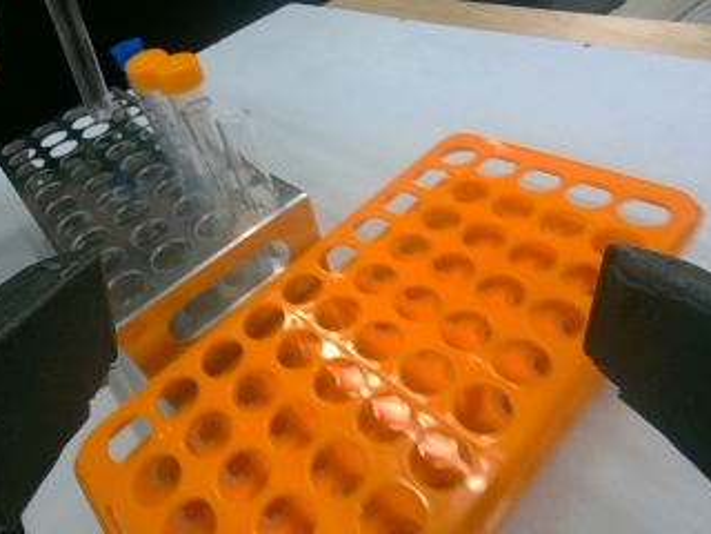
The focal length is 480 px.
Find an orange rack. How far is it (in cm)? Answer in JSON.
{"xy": [365, 408], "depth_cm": 16.5}
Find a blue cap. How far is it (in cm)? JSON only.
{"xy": [129, 47], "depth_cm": 24.5}
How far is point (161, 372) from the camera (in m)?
0.20
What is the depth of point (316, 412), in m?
0.17
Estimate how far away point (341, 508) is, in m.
0.14
